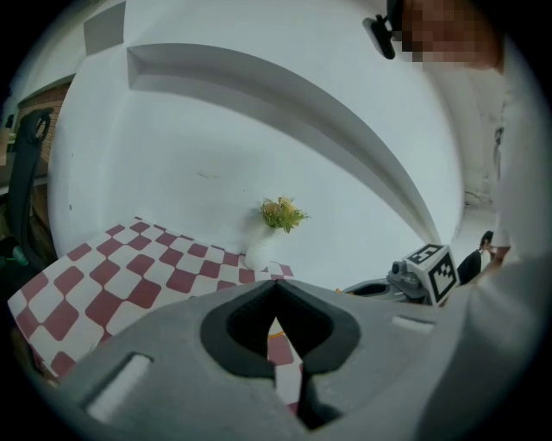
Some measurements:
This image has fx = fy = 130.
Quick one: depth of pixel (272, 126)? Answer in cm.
46.9cm
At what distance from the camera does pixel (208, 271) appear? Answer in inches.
15.9in
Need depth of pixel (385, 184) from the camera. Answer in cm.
68.2cm
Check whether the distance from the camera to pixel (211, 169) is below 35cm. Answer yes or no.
no
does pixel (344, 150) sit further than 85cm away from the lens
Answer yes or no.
no
